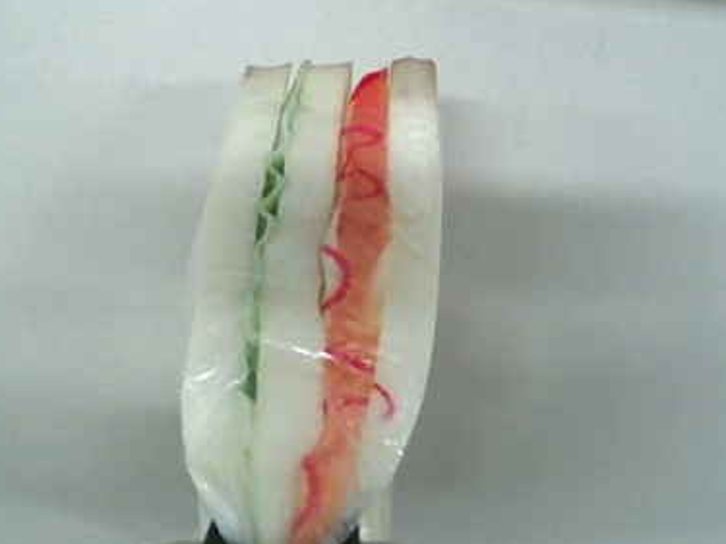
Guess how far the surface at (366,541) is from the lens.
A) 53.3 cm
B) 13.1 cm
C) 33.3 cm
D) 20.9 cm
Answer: B)
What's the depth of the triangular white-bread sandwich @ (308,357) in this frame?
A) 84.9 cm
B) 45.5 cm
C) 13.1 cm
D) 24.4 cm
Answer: C)
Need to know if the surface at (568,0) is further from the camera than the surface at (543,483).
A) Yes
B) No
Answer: B)
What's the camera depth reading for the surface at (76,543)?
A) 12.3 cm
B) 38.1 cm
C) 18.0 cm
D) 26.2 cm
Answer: D)
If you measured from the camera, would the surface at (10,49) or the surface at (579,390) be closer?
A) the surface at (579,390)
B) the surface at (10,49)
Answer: B)
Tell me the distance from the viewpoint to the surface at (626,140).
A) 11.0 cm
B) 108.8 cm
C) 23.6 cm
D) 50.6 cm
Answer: C)
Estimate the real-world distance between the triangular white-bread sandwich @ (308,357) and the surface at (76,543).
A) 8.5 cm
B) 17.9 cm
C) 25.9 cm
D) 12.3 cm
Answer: B)
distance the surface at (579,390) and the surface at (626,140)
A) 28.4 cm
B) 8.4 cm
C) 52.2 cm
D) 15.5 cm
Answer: B)
